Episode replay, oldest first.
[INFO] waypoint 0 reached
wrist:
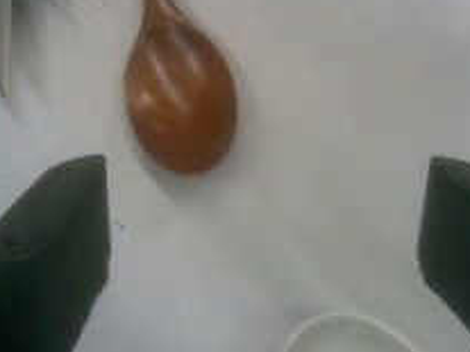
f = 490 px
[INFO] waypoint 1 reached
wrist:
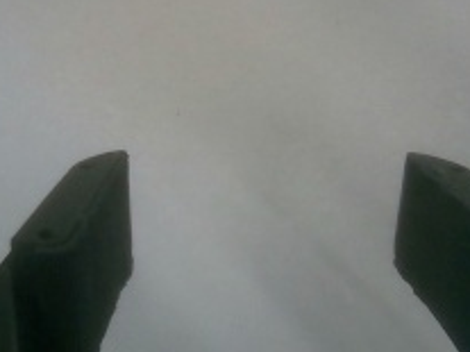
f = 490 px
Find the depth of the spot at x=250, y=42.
7.2 in
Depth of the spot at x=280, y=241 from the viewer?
6.5 in
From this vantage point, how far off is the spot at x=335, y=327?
6.2 in
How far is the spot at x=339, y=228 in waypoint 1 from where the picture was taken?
6.5 in
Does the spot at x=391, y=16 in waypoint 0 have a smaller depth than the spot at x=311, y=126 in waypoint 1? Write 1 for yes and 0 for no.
0
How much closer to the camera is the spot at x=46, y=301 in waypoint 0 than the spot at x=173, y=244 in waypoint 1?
4.0 in
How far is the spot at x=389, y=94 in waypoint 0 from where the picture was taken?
7.6 in
